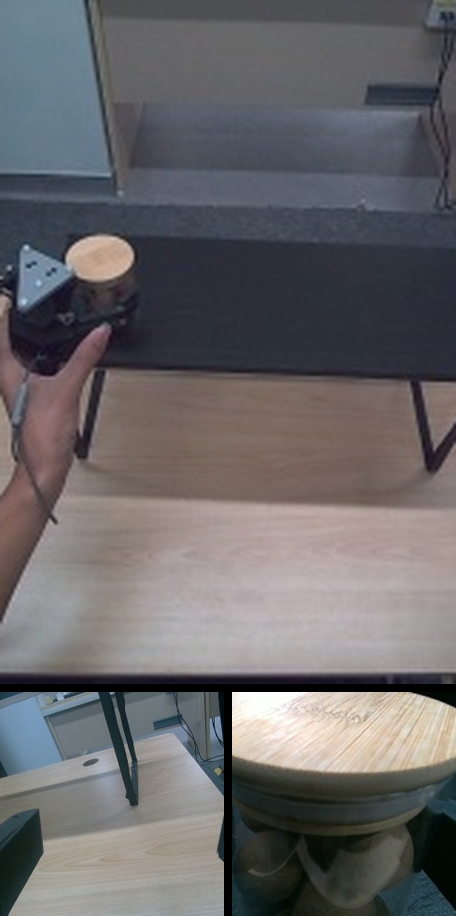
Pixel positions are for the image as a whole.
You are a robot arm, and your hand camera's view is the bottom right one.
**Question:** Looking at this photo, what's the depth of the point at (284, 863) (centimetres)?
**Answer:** 6.4 centimetres

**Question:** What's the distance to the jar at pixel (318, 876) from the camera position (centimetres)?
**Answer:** 6.5 centimetres

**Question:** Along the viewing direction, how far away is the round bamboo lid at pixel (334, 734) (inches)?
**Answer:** 2.4 inches

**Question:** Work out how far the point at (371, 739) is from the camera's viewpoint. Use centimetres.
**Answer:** 6.1 centimetres

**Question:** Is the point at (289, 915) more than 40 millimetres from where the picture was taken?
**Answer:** Yes

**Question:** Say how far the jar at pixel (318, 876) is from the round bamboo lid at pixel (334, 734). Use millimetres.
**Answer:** 32 millimetres

